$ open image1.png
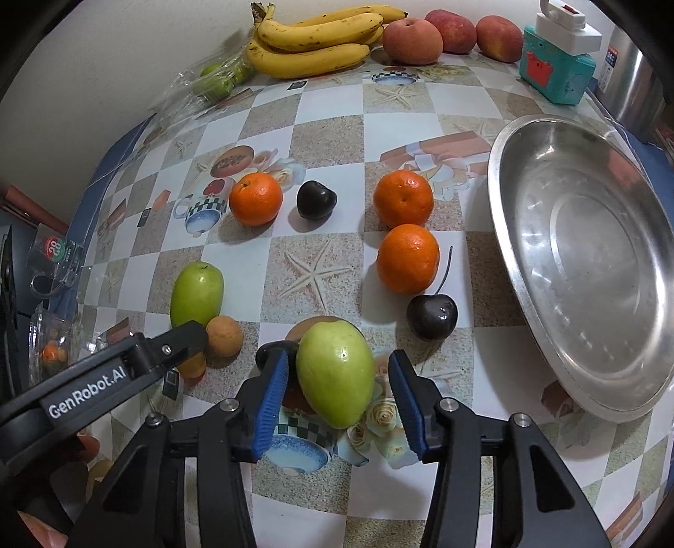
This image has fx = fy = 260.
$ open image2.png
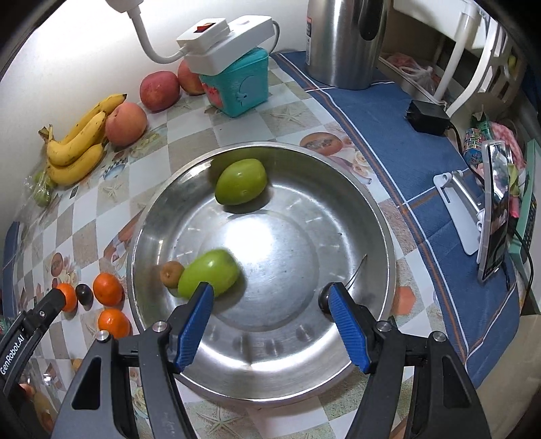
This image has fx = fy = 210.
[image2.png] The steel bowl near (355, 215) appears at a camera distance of 0.17 m.
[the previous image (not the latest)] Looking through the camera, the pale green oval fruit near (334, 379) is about 0.11 m away.
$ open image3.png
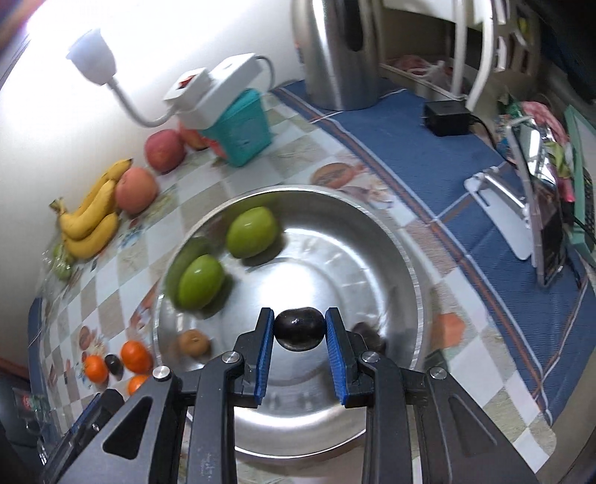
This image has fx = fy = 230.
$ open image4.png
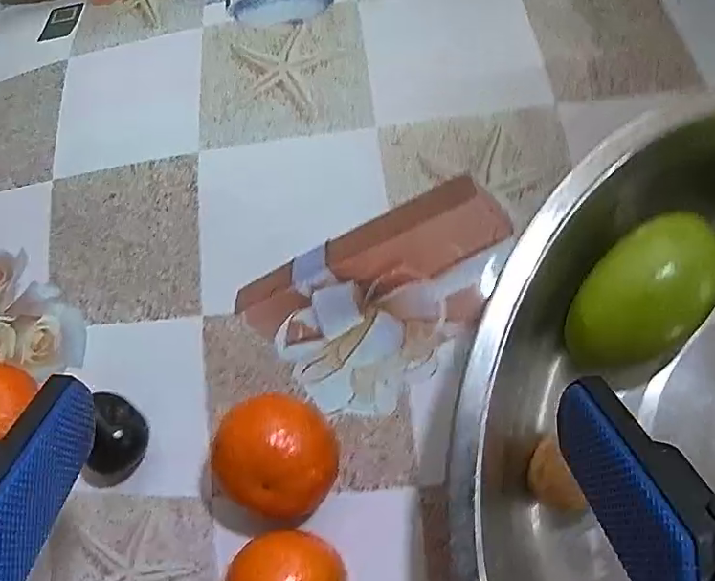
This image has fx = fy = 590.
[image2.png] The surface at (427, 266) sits 0.17 m from the camera.
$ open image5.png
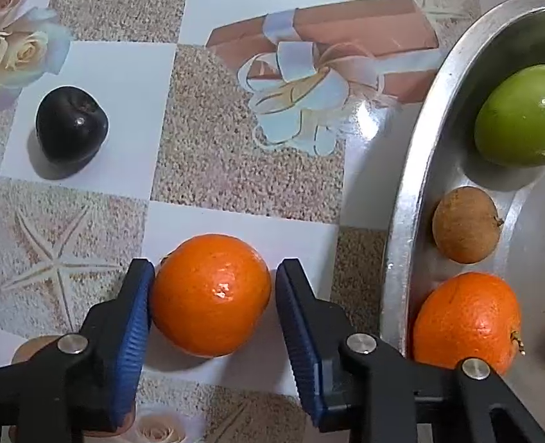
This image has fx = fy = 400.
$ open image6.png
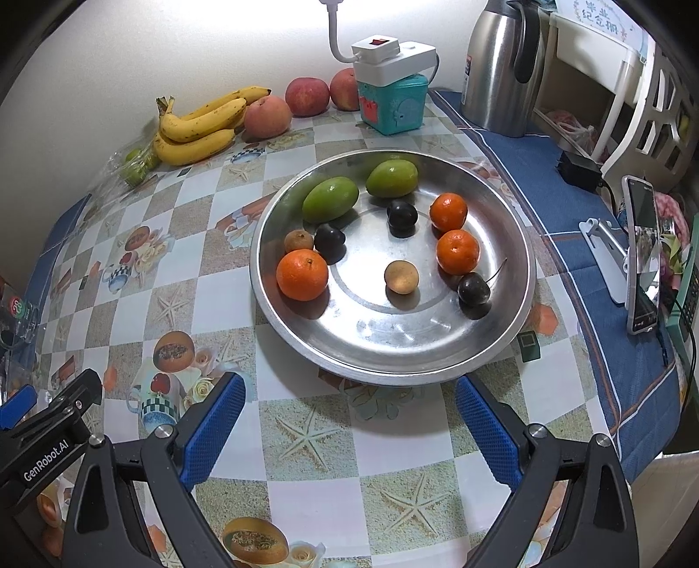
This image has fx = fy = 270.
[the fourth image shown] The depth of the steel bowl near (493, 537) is 0.14 m.
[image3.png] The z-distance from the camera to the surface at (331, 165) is 0.24 m.
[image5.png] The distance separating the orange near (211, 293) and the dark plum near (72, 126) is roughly 0.07 m.
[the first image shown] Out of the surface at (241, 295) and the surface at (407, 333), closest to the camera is the surface at (407, 333).
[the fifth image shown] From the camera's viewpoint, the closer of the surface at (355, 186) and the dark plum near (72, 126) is the dark plum near (72, 126).
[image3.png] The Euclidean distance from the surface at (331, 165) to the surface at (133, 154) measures 0.37 m.
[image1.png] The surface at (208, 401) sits 0.16 m from the camera.
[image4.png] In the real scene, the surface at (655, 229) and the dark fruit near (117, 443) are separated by 0.17 m, point to point.
